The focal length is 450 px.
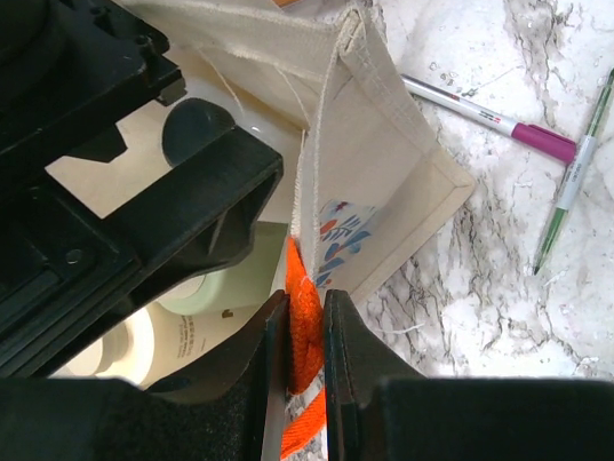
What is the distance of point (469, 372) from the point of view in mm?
311

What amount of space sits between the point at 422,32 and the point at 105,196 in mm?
260

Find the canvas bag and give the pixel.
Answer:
[385, 182]

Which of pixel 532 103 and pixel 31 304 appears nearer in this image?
pixel 31 304

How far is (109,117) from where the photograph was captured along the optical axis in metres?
0.122

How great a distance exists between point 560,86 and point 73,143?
0.975ft

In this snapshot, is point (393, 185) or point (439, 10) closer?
point (393, 185)

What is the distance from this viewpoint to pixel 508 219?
304mm

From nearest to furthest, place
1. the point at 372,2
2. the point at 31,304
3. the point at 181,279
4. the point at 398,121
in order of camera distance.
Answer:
1. the point at 31,304
2. the point at 181,279
3. the point at 398,121
4. the point at 372,2

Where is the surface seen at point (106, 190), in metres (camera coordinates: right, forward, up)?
(-0.133, 0.306, 0.026)

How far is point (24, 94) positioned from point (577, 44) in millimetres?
317

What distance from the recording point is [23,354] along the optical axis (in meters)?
0.100

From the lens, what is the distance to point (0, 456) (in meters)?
0.031

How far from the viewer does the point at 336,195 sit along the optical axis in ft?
0.699

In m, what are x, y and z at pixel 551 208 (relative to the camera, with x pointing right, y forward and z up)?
(0.164, 0.291, 0.015)

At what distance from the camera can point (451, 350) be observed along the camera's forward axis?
0.318 metres

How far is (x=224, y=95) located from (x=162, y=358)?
0.569 ft

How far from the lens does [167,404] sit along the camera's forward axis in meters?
0.042
